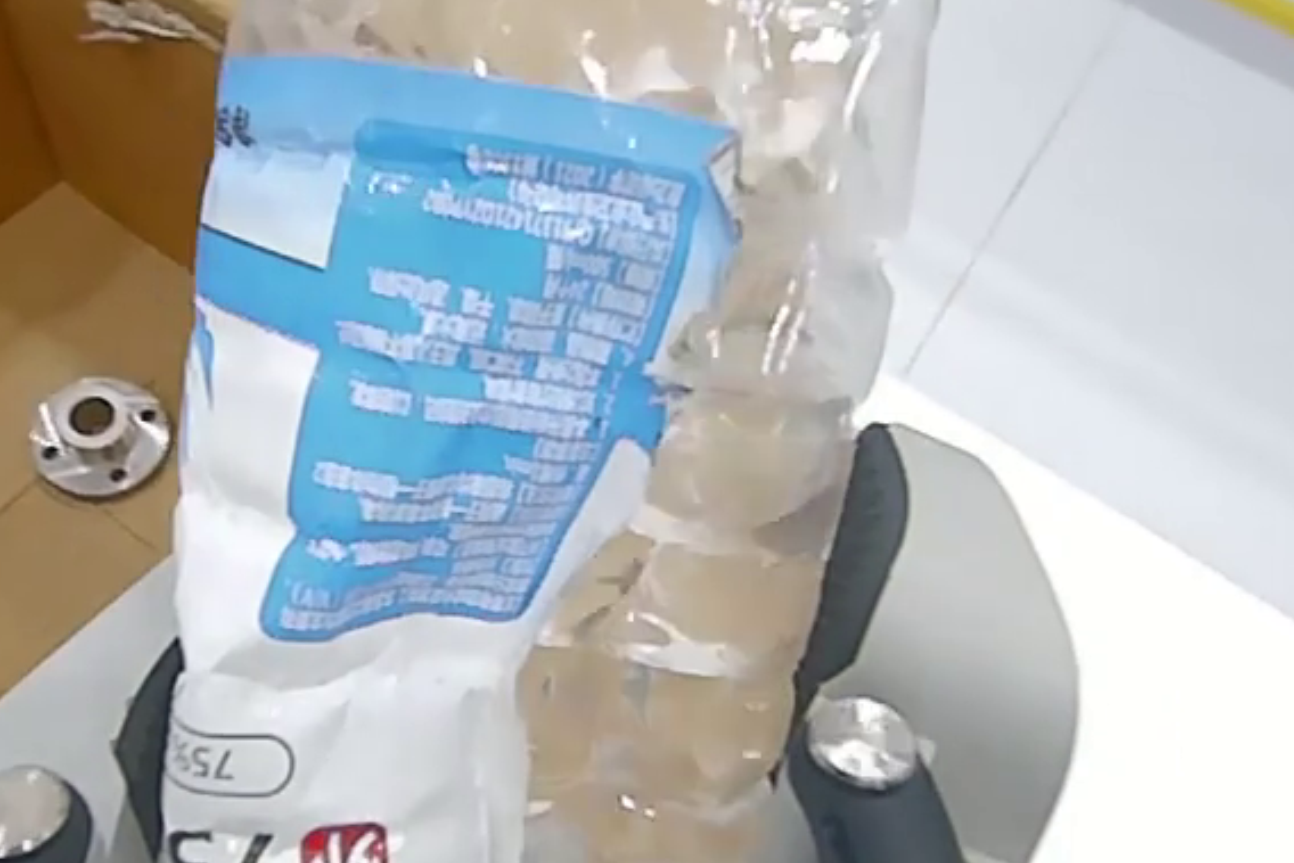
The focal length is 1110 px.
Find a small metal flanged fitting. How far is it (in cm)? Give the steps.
Position in the image: (99, 436)
Edges: (100, 376), (100, 497)
Apparent size = 497 - 376 = 121 px
True size ~ 5.0 cm
Depth = focal length * true size / apparent size = 1110 * 5.0 / 121 = 45.9 cm
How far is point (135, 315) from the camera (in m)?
0.493
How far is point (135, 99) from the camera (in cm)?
42.5
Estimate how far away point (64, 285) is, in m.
0.494
